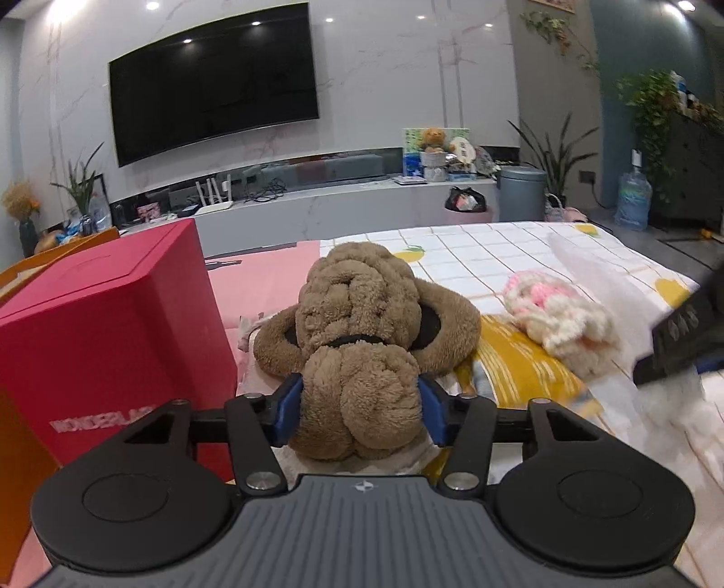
Input: what's the real distance the point at (221, 271) to the point at (505, 180)
Tell me briefly.
Output: 146.9 centimetres or so.
Input: Let me know how far beyond the point at (455, 367) the point at (221, 271) sits along the viewing direction. Tell me briefly.
Output: Around 24.0 centimetres, I think.
Input: What's the camera's distance to the point at (516, 382)? Tell me briefly.
Output: The camera is 16.8 centimetres from the point at (516, 382).
Input: Could you check which is nearer to the camera, the point at (310, 306) or the point at (505, 180)? Tell me briefly.
Output: The point at (310, 306) is closer to the camera.
Input: Estimate the distance between the camera and the point at (424, 47). Tell me briefly.
Output: Close to 145.4 centimetres.
Input: What's the depth of the point at (604, 156) in this frame? Tell me briefly.
Output: 181.1 centimetres from the camera.
